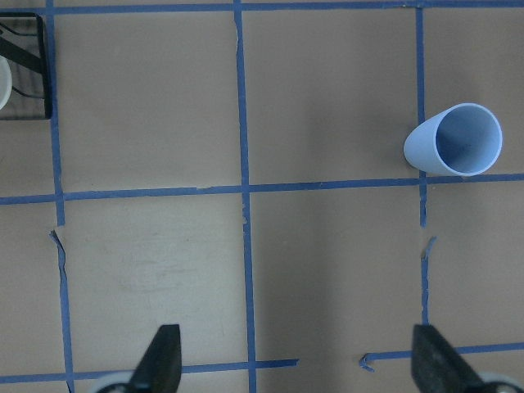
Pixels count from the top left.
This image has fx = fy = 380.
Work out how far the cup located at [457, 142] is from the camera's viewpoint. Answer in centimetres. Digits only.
48.1
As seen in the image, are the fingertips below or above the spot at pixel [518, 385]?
above
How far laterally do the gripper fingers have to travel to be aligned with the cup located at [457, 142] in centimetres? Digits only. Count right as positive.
+23.0
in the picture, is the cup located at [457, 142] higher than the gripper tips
yes
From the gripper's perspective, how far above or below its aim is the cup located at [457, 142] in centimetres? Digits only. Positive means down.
-9.0
